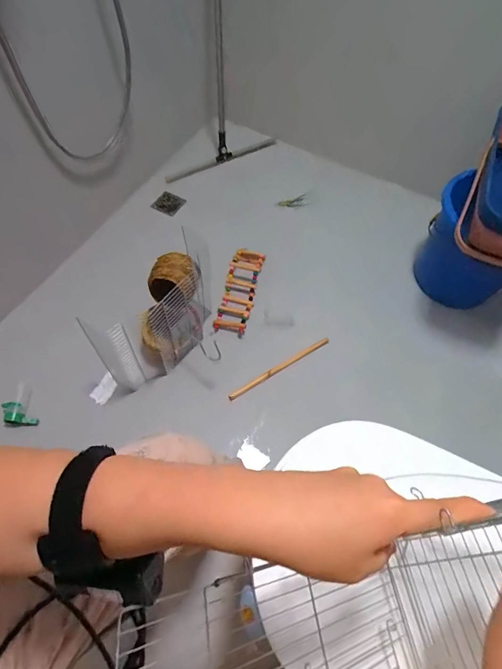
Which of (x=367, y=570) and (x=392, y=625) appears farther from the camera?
(x=392, y=625)

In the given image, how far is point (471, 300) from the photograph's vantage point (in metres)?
1.186

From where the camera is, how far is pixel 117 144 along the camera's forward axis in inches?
45.04

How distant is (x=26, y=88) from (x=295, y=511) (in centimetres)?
84.4

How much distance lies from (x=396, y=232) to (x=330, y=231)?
0.222 m

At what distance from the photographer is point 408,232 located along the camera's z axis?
130.5 cm

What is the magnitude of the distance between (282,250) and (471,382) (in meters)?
0.739

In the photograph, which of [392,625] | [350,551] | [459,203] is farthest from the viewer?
[459,203]

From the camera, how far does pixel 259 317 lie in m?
1.308

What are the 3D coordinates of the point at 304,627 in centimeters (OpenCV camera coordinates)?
(6.7, 37.0, 48.8)

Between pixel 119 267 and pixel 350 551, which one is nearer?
pixel 350 551

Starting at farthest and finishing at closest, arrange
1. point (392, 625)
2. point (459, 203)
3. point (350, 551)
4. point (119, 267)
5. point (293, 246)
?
point (293, 246)
point (459, 203)
point (119, 267)
point (392, 625)
point (350, 551)

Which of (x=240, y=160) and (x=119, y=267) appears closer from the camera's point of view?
(x=119, y=267)

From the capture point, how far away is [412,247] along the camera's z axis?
1.297 metres

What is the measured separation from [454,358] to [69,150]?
4.203ft

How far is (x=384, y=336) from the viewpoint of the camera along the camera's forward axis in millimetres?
1264

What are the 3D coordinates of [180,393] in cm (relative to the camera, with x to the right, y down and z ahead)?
(-21.6, 18.0, 118.3)

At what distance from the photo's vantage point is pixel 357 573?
218 mm

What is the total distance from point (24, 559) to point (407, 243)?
4.382ft

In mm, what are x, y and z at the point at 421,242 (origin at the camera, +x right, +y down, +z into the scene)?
(560, -303, 1271)

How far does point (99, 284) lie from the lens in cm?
89.4

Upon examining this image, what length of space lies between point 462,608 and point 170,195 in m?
1.295

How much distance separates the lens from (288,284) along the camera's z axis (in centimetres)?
136.3
